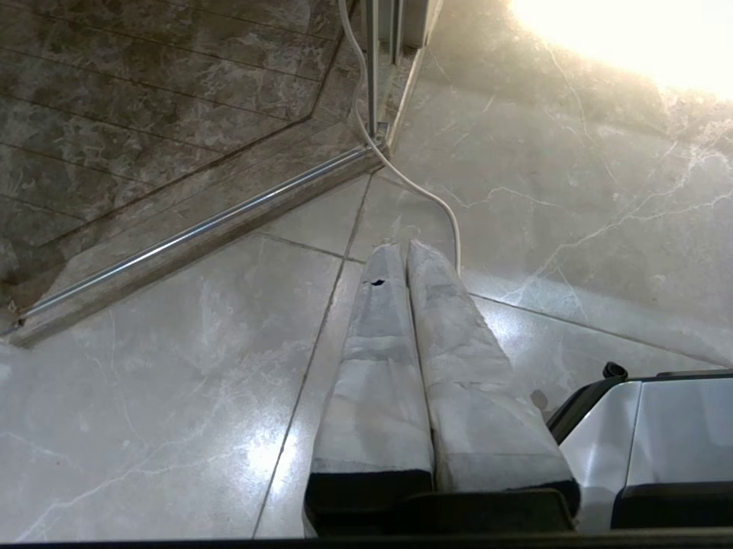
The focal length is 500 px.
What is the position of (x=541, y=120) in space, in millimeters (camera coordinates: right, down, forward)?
(267, -237, 776)

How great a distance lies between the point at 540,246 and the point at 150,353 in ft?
1.868

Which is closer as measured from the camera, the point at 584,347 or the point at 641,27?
the point at 584,347

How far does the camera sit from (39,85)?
773 mm

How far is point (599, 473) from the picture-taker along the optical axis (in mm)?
421

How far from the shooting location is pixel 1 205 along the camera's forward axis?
0.720 metres

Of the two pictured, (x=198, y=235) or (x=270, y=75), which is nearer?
(x=198, y=235)

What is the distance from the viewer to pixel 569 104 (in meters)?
0.783

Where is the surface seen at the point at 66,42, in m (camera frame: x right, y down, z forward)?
(-0.483, -0.373, 0.795)

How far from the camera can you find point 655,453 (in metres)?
0.426

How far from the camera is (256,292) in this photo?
0.702 metres

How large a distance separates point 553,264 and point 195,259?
512 mm

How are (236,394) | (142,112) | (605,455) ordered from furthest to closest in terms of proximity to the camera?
(142,112), (236,394), (605,455)

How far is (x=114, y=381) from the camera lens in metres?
0.668

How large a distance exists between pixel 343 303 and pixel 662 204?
490 millimetres

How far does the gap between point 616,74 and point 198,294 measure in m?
0.726

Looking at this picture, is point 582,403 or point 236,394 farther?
point 236,394

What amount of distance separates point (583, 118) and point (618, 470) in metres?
0.552

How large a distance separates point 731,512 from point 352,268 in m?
0.473

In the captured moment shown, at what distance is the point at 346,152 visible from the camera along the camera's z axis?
0.722 meters

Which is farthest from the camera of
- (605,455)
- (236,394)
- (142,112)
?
(142,112)

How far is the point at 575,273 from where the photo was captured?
0.711 m

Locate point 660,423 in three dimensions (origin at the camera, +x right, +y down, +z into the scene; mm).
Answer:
(252, 129, 431)
